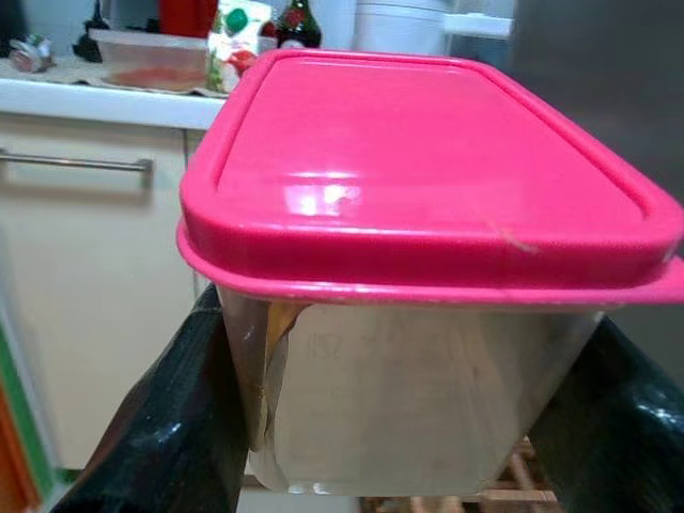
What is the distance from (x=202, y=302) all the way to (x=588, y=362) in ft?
0.207

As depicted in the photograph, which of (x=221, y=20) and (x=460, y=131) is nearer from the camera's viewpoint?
(x=460, y=131)

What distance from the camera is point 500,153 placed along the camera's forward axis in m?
0.071

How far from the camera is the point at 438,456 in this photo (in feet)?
0.291

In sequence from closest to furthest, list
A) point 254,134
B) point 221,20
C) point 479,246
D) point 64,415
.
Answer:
1. point 479,246
2. point 254,134
3. point 221,20
4. point 64,415

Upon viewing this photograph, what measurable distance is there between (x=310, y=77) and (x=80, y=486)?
9.2cm

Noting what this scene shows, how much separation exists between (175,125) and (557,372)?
533mm

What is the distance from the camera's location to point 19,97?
504mm

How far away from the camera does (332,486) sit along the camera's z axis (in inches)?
3.78

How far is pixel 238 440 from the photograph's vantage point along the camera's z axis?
0.250ft

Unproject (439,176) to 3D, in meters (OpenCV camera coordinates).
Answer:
(0.015, -0.011, 0.064)

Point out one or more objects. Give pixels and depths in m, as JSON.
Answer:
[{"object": "pink lid", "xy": [428, 182], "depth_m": 0.063}]

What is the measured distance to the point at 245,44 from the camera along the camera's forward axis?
527 millimetres

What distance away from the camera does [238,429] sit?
0.077 meters

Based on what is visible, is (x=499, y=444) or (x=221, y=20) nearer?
(x=499, y=444)

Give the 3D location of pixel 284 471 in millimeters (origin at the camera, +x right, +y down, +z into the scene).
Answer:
(-11, 47, 92)

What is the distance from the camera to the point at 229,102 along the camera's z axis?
83 mm
